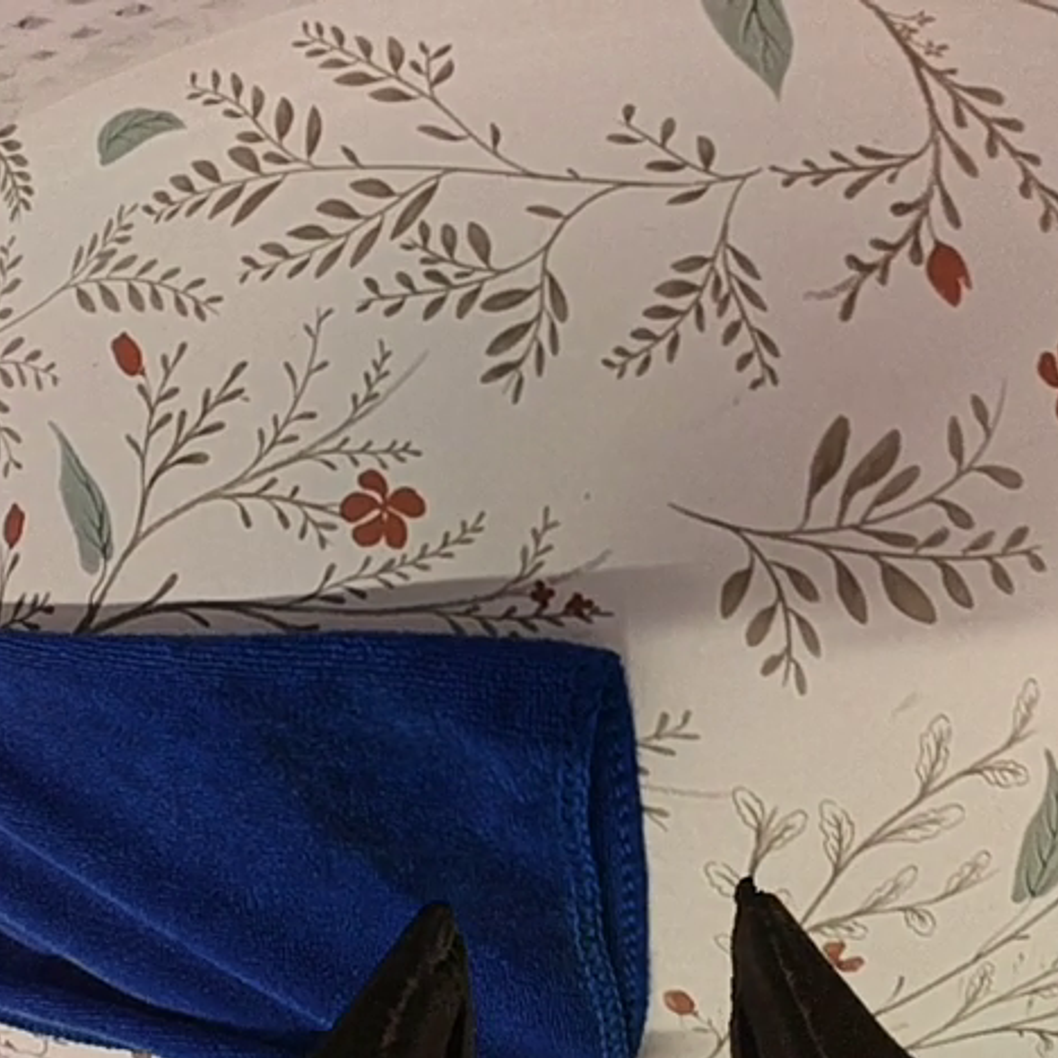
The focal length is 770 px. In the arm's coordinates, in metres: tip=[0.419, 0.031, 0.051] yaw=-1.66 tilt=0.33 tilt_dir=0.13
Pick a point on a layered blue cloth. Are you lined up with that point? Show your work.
Layered blue cloth: pixel (161, 846)
Going straight down, the gripper lands at: (613, 808)
Gap right in the picture ≈ -0.098 m
Gap up in the picture ≈ -0.018 m
Picture right, in the arm's axes = (cos(yaw), sin(yaw)) = (cos(-1.66), sin(-1.66)) = (-0.089, -0.996)
Picture up, in the arm's axes = (-sin(yaw), cos(yaw)) = (0.996, -0.089)
Move = gap right × picture right + gap up × picture up = -0.098 × (-0.089, -0.996) + (-0.018) × (0.996, -0.089) = (-0.009, 0.099) m
New position = tip + move = (0.419, 0.031) + (-0.009, 0.099) = (0.410, 0.130) m
Distance to move = √((-0.009)² + 0.099²) = 0.099 m
Lined up (within 0.02 m)? 0.099 ≥ 0.02, so no
